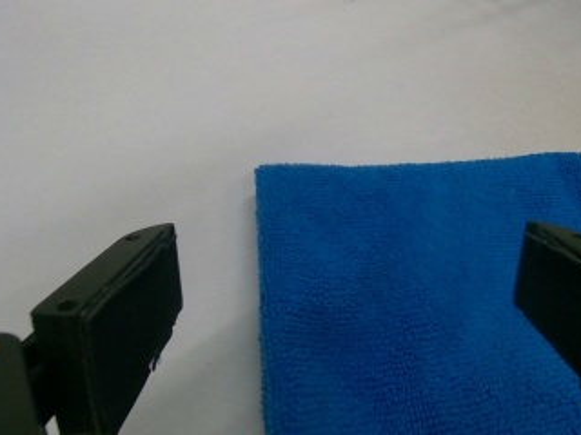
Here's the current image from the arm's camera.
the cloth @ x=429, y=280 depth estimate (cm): 14.3
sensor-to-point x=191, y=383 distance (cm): 12.1
